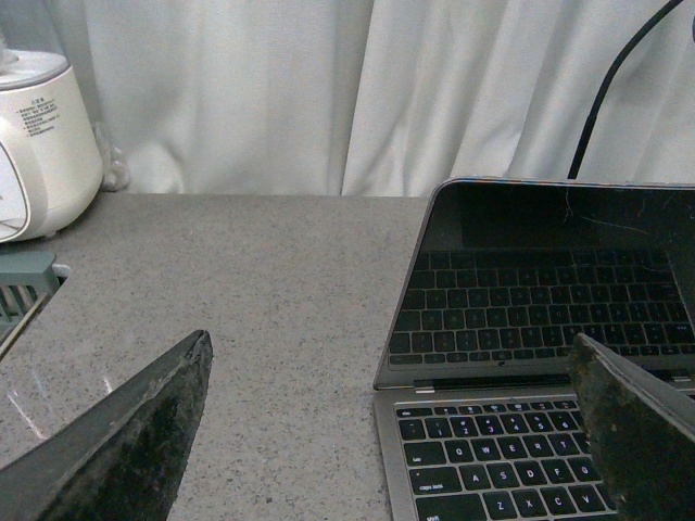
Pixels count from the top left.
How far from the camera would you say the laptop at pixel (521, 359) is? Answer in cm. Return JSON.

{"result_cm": 32.5}

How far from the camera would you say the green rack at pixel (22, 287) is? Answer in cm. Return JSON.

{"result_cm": 45.8}

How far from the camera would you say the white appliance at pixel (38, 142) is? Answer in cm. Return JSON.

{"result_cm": 43.9}

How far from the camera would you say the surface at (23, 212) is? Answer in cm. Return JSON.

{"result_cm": 44.5}

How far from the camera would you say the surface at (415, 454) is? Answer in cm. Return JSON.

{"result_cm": 29.7}

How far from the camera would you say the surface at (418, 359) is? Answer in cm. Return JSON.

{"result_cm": 30.8}

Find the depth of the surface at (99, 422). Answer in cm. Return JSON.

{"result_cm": 6.7}

